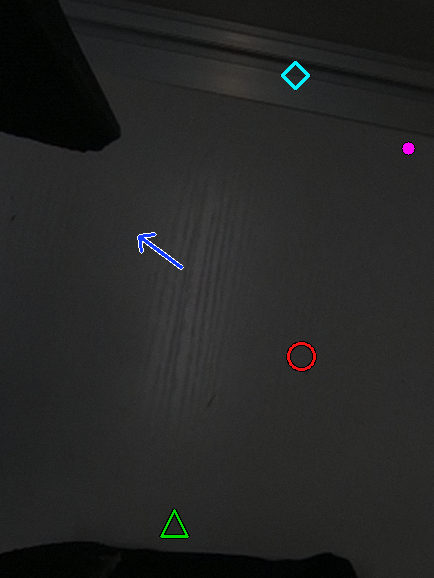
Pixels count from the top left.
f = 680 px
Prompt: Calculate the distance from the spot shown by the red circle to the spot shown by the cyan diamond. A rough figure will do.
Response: Approx. 0.17 metres

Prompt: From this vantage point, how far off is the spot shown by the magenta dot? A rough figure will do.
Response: Approx. 0.42 metres

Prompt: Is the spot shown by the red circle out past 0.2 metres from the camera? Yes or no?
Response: Yes

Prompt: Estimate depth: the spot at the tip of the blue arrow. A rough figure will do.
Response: Approx. 0.40 metres

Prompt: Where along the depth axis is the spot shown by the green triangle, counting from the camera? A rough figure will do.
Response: Approx. 0.39 metres

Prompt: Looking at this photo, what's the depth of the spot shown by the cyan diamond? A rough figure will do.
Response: Approx. 0.42 metres

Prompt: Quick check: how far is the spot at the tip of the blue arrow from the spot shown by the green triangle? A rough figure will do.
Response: Approx. 0.17 metres

